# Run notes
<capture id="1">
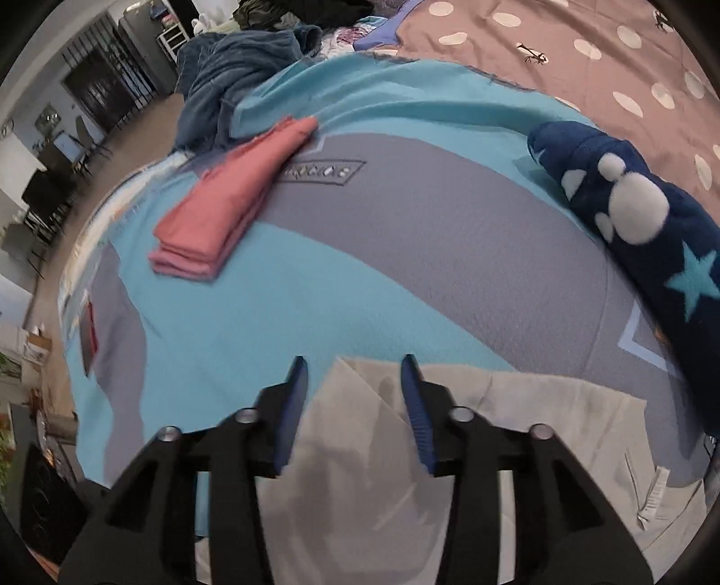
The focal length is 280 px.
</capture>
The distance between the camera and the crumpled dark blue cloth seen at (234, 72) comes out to 41 centimetres.
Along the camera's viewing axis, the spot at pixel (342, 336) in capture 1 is 17 centimetres out.
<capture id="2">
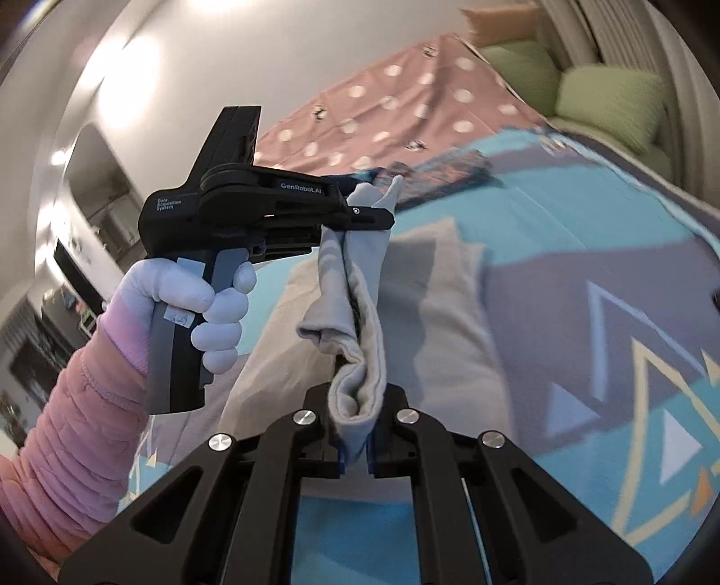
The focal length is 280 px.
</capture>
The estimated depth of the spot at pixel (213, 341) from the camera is 14 centimetres.
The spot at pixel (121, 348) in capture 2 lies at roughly 12 centimetres from the camera.
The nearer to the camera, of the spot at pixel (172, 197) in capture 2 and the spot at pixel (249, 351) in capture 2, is the spot at pixel (172, 197) in capture 2.
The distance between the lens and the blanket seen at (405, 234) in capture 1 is 19 centimetres.
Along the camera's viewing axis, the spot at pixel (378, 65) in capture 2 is 96 centimetres out.
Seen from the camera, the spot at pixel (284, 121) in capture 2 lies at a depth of 116 centimetres.
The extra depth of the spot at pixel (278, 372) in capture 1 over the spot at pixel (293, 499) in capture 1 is 5 centimetres.
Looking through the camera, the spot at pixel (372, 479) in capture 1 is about 12 centimetres away.
